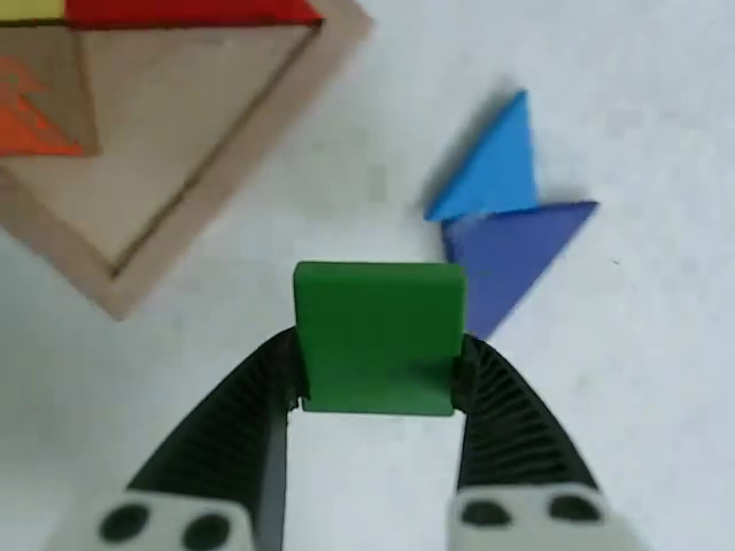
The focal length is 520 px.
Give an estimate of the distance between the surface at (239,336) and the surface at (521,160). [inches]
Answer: Somewhere around 4 inches.
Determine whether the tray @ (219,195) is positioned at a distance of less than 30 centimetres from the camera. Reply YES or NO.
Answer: YES
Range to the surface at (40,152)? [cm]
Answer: Its depth is about 15 centimetres.
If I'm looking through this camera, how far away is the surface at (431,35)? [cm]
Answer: It's about 15 centimetres away.
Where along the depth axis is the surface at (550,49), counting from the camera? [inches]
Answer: Maybe 6 inches.
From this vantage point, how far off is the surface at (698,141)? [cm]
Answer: It's 16 centimetres away.
